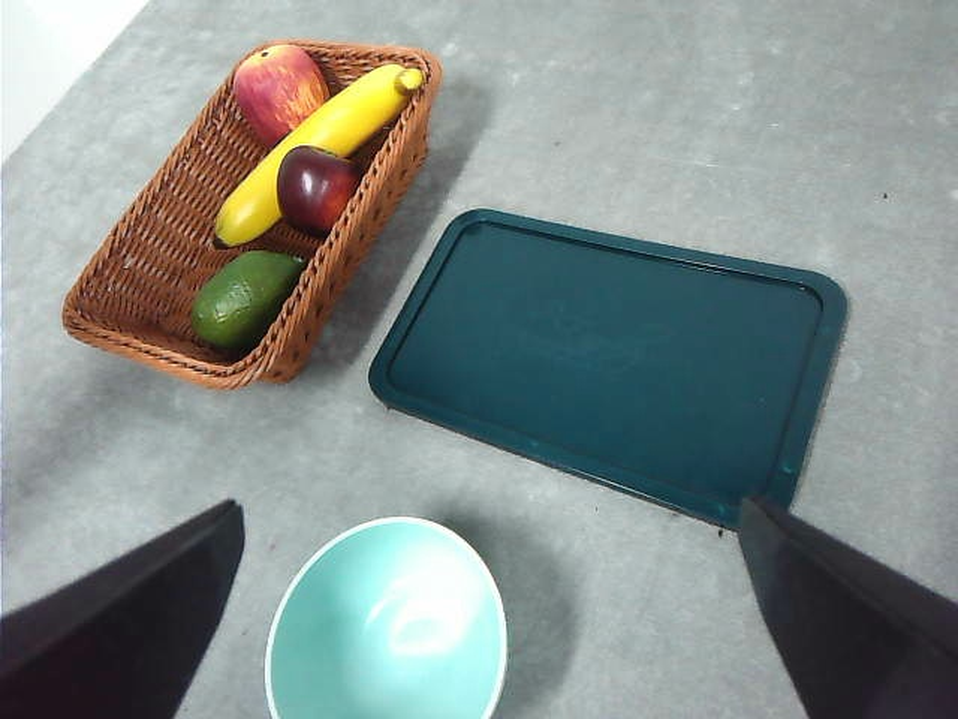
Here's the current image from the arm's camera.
| required TCP move to reach the plum at pixel (316, 186) | left 12 centimeters, then up 1 centimeter, then forward 37 centimeters |
| the avocado at pixel (243, 297) side relative to gripper (left/right) | left |
| measured fingertip distance to the dark teal tray at pixel (606, 361) | 30 centimeters |
| the avocado at pixel (243, 297) distance to camera | 44 centimeters |
